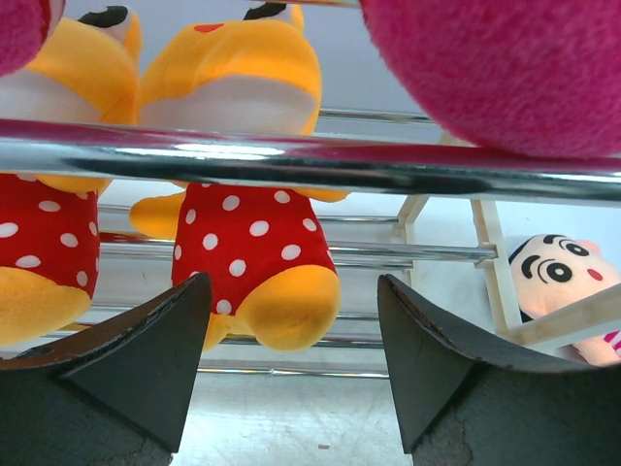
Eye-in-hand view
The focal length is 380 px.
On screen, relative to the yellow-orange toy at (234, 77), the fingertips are lower.
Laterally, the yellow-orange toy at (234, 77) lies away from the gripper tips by 3.0 centimeters to the left.
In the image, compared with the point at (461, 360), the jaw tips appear higher.
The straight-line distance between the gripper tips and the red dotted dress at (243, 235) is 4.1 centimeters.
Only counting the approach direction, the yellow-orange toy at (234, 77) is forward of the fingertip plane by 8.6 centimeters.
